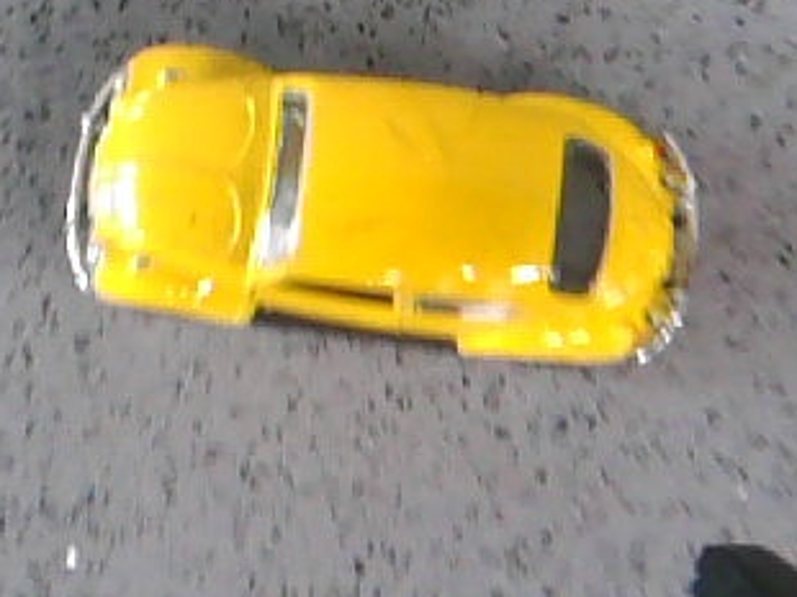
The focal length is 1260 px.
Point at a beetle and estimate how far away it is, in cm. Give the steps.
Position in the image: (384, 214)
Edges: (367, 330), (401, 80)
Size in pixels = √((401 − 367)² + (330 − 80)²) = 252 px
Actual size ≈ 4.3 cm
Depth = focal length × actual size ÷ size in pixels = 1260 × 4.3 ÷ 252 = 21.5 cm
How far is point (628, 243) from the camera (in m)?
0.217
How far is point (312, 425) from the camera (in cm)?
24.0
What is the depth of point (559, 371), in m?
0.239
